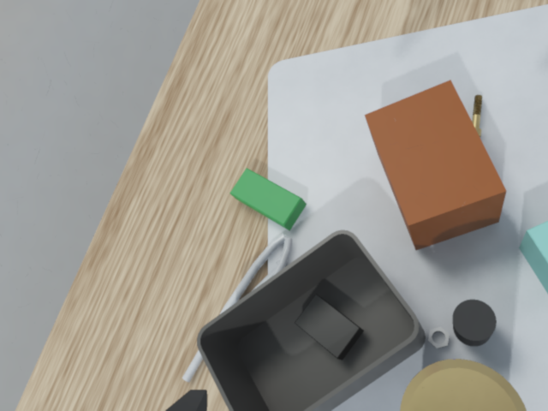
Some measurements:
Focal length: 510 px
Input: Who is nearer to the camera, the cylinder at (x=473, y=322) or the bin at (x=287, y=356)?
Output: The cylinder
Input: what is distance of the nut at (x=438, y=330) to the camera
Output: 35.1 centimeters
Input: Which is further into the scene, the block at (x=329, y=327) or the spot at pixel (x=353, y=166)?
Output: The spot at pixel (x=353, y=166)
Input: Give me the depth of the spot at pixel (x=80, y=100).
Output: 63.9 centimeters
Input: Find the real distance, not the image one, between the block at (x=329, y=327) and the bin at (x=287, y=356).
Output: 4.5 centimeters
Input: Now find how far the cylinder at (x=473, y=322) is from the spot at pixel (x=454, y=300).
Output: 4.9 centimeters
Input: the depth at the spot at pixel (x=369, y=219)?
Output: 40.0 centimeters
Input: Depth of the spot at pixel (x=215, y=335) from the viewer?
Output: 35.8 centimeters
